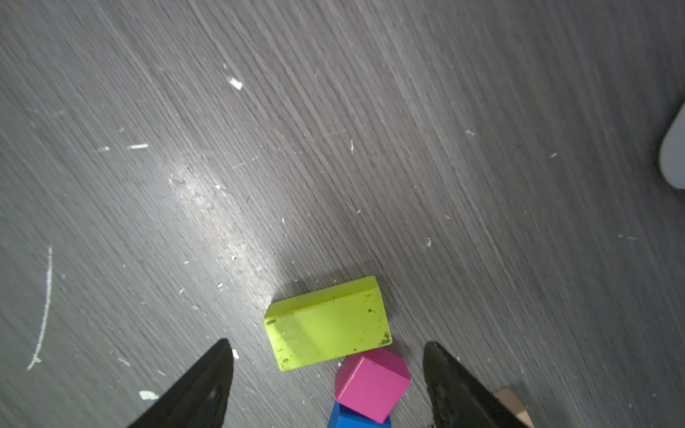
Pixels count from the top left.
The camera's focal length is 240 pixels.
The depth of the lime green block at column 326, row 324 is 11.7 cm.
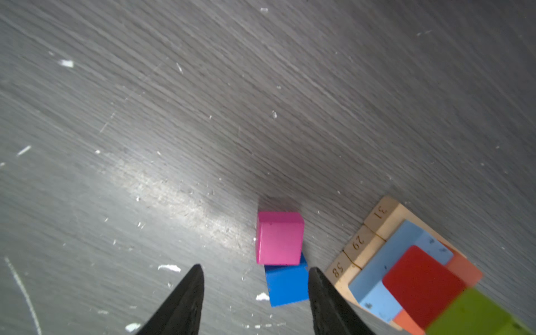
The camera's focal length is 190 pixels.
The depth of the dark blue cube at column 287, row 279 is 12.7 cm.
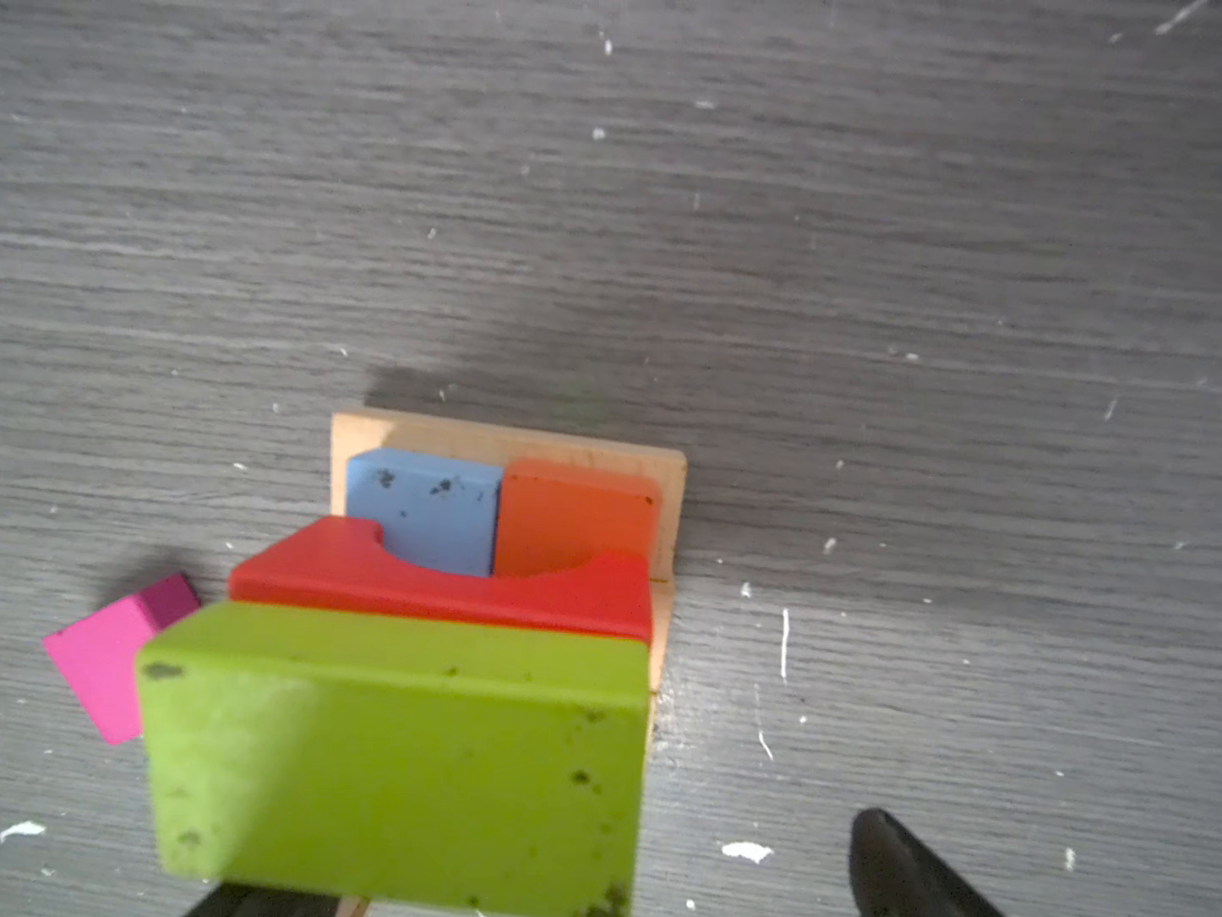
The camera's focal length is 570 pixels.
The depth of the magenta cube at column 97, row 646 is 13.3 cm.
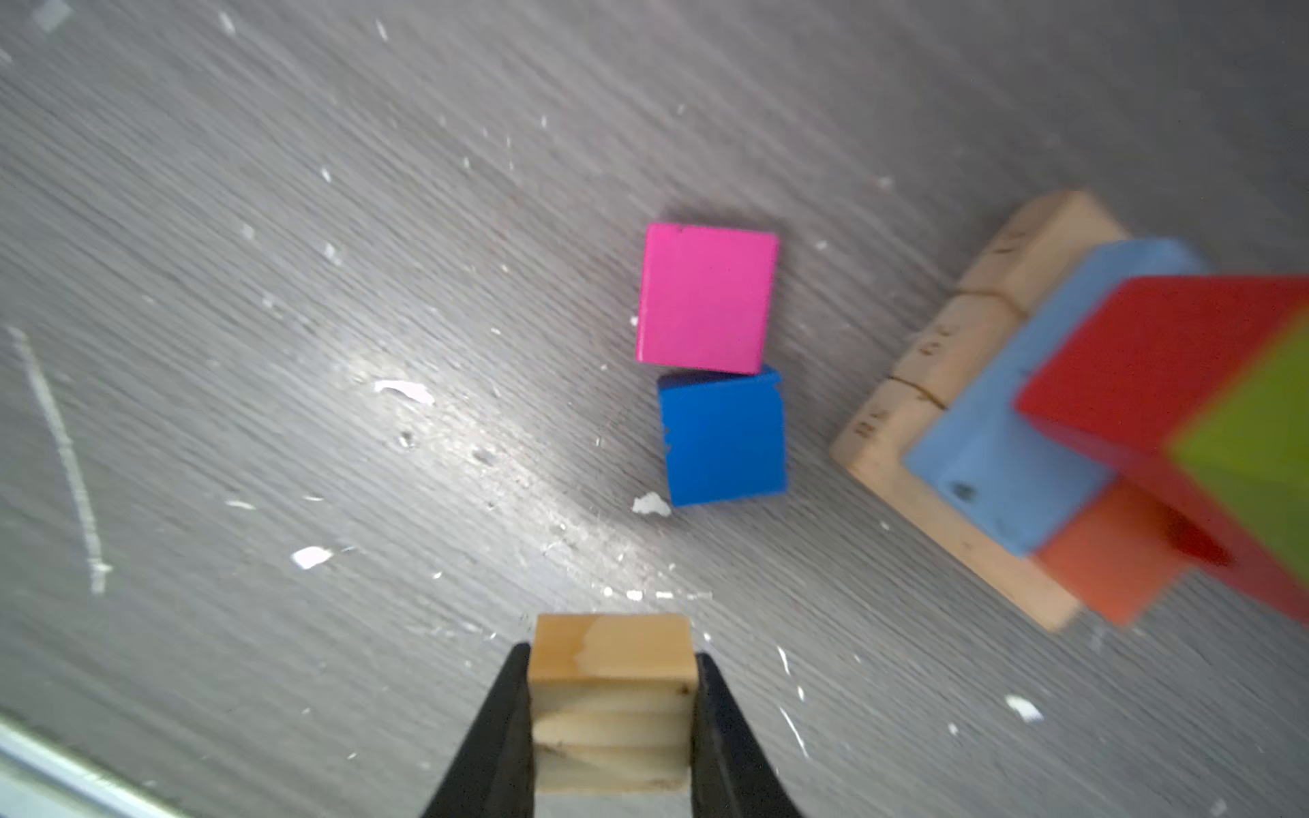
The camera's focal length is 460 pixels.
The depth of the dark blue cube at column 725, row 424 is 10.9 cm.
